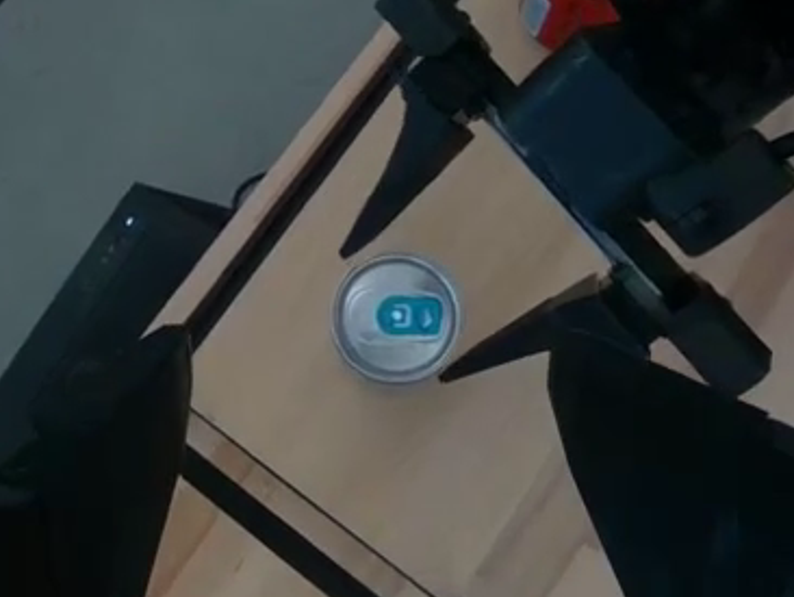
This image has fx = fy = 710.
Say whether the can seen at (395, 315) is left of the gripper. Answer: no
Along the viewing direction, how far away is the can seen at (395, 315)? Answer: 27cm or so.
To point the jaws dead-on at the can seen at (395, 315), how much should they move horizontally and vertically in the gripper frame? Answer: Shift 2cm to the right and 6cm down.
